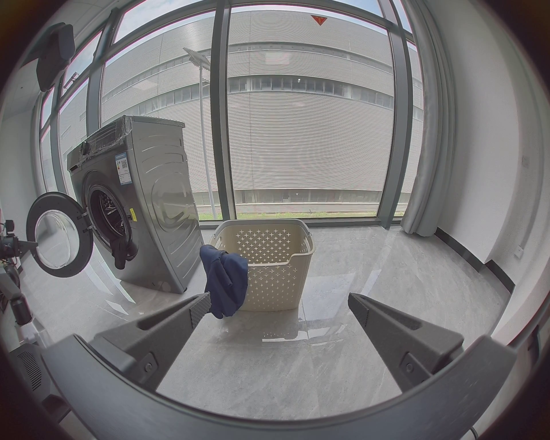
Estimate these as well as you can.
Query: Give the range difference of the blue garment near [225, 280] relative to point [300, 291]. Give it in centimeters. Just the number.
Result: -13
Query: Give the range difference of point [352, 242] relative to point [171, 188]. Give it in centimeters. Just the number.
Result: 49
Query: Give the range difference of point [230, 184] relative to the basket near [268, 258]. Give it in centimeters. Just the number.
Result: 39
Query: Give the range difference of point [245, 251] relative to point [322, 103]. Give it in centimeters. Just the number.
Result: -19
